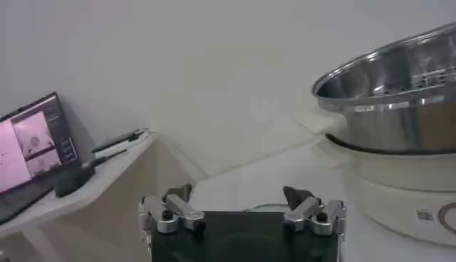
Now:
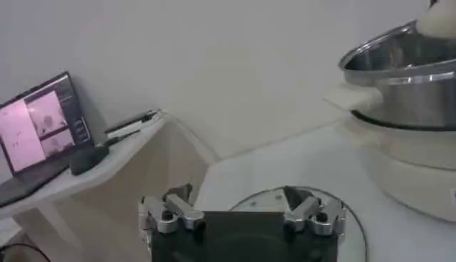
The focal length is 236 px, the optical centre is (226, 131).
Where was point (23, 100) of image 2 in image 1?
[10, 120]
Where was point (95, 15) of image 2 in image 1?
[84, 38]
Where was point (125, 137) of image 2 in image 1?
[111, 156]
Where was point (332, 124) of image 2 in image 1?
[315, 141]
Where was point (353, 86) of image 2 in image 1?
[323, 111]
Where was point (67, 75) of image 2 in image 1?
[55, 96]
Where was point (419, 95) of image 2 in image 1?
[378, 122]
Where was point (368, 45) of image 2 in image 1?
[338, 71]
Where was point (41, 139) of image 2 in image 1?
[27, 160]
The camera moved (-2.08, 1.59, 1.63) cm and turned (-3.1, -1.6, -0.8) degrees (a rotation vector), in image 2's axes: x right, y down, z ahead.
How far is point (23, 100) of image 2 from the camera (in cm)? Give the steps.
Match in image 1: (10, 120)
Lens distortion: small
Without the rotation = (10, 120) rotated by (3.1, 1.6, 0.8) degrees = (21, 105)
Disparity in y = 105 - 100 = 5 px, too small to triangulate
Estimated depth ≈ 77.9 cm
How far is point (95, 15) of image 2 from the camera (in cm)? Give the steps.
Match in image 1: (84, 38)
Lens distortion: small
Without the rotation = (84, 38) rotated by (3.1, 1.6, 0.8) degrees = (91, 23)
Disparity in y = 23 - 15 = 8 px, too small to triangulate
Estimated depth ≈ 67.0 cm
